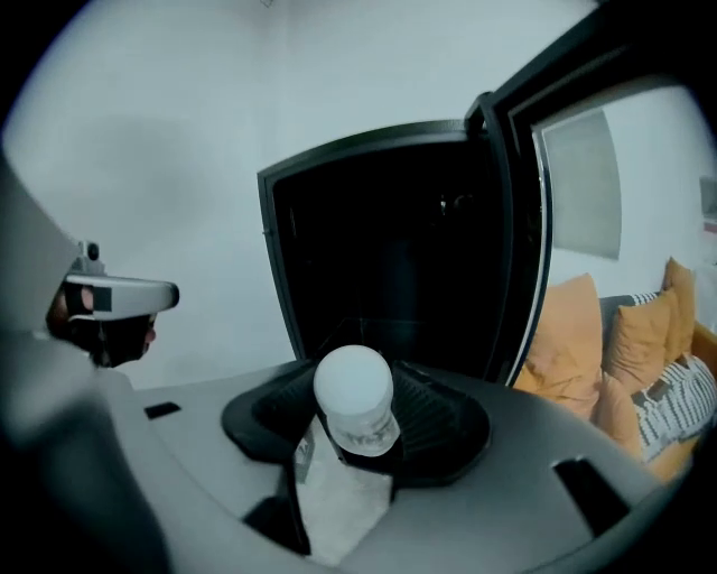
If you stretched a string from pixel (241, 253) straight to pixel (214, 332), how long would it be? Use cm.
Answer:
Just about 28.9 cm.
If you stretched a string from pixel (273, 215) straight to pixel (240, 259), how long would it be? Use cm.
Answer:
Just about 40.3 cm.
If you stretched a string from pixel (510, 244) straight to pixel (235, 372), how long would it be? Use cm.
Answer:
Just about 76.5 cm.
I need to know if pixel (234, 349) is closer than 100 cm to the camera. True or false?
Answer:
True
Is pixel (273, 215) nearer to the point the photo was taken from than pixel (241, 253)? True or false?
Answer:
True
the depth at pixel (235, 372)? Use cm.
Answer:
I'd say 47.6 cm.
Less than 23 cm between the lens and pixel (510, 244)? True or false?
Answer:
True
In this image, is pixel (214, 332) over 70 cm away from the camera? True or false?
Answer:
False
